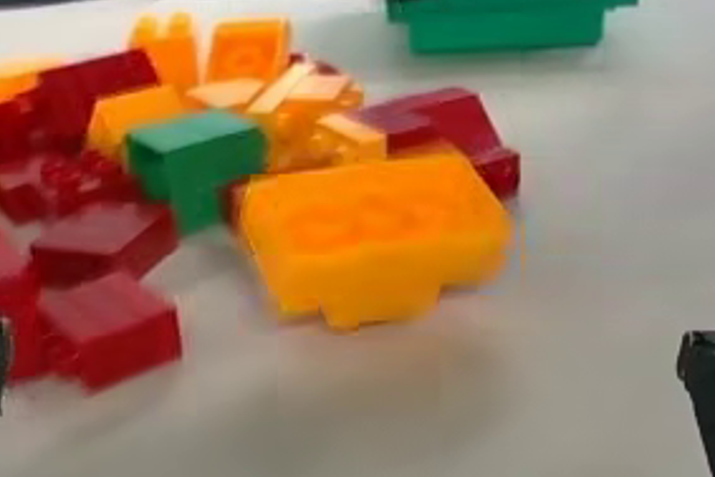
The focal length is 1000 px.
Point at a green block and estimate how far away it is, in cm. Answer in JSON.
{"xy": [185, 157], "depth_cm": 33.4}
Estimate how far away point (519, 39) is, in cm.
52.0
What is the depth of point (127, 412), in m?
0.253
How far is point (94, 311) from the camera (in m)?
0.266
